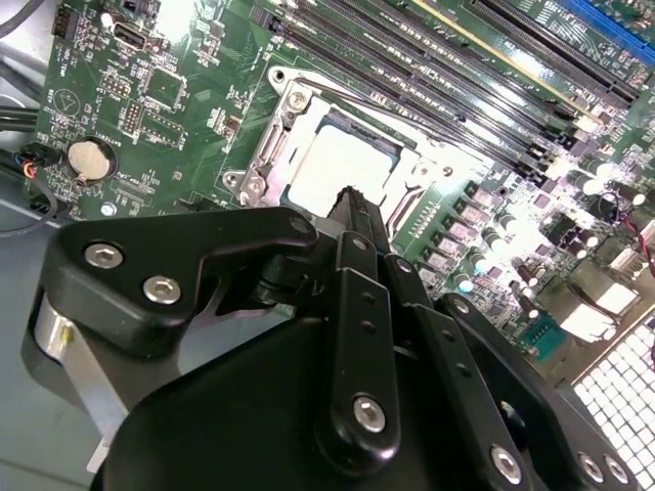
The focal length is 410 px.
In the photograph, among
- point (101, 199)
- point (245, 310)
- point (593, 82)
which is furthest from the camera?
point (101, 199)

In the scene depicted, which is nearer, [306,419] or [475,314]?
[306,419]

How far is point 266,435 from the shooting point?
6.2cm

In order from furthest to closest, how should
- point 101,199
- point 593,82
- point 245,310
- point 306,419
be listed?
point 101,199
point 593,82
point 245,310
point 306,419

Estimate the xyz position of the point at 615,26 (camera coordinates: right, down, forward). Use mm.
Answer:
(122, -91, 168)

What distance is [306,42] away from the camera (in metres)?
0.18

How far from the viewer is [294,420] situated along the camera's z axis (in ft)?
0.22

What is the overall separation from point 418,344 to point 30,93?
0.22 m

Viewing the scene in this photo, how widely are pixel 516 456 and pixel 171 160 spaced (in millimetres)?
192

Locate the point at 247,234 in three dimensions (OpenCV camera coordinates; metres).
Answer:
(-0.019, -0.002, 0.100)

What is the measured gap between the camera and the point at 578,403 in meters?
0.21

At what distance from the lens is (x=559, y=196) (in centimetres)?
21.1

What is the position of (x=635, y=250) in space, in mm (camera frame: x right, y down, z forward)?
(160, 4, 207)

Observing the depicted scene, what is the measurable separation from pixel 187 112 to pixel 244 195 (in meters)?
0.05

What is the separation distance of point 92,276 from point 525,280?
21.8 centimetres

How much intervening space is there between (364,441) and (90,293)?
5.1 centimetres

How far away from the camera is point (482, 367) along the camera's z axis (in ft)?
0.35

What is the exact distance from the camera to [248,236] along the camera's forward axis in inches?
3.91

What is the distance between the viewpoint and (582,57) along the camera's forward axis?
0.17 m

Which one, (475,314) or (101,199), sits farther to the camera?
(101,199)

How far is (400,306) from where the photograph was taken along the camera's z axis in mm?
108

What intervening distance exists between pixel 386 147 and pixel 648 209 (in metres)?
0.14

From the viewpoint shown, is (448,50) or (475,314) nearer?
(475,314)
